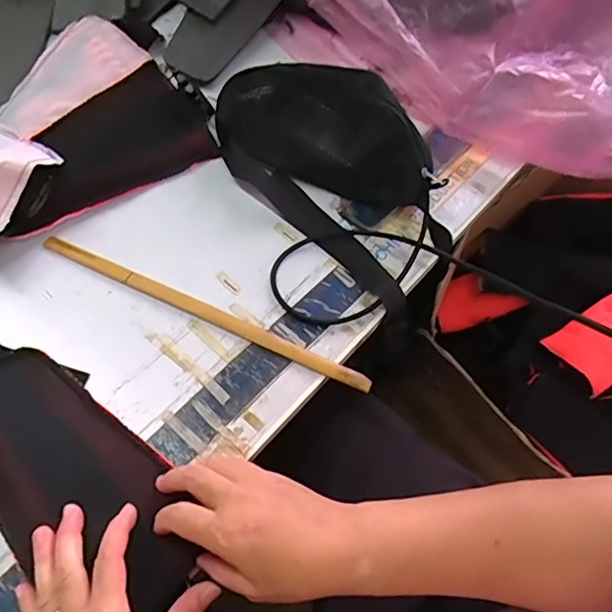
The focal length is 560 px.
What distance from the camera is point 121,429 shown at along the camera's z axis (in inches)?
17.62

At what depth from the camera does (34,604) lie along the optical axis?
0.378 metres

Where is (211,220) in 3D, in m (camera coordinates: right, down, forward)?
(-0.096, -0.087, 0.566)

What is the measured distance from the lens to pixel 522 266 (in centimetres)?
95.2

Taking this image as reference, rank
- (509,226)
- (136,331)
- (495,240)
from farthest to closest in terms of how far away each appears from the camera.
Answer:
(509,226) > (495,240) > (136,331)

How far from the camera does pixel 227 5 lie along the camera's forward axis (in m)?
0.684

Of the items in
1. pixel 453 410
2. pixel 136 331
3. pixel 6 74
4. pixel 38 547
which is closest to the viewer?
pixel 38 547

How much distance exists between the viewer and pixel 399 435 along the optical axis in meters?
0.550

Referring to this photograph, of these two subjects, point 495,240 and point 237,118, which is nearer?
point 237,118

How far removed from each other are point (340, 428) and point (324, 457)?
3.0cm

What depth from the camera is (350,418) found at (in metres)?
0.524

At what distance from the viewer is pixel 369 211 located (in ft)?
1.922

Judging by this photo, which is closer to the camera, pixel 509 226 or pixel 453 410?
pixel 453 410

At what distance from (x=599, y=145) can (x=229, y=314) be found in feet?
1.370

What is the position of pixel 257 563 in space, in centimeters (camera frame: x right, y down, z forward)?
(-3.1, 16.5, 35.5)

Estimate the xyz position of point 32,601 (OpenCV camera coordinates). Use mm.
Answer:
(-187, 201, 378)

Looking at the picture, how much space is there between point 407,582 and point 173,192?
0.418 metres

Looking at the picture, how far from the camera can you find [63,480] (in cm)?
42.2

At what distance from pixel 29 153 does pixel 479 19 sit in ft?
1.782

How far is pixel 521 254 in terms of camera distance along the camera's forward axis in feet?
3.059

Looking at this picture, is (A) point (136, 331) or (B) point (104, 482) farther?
(A) point (136, 331)

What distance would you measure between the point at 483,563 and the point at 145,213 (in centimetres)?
43.7

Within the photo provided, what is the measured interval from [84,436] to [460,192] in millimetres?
452
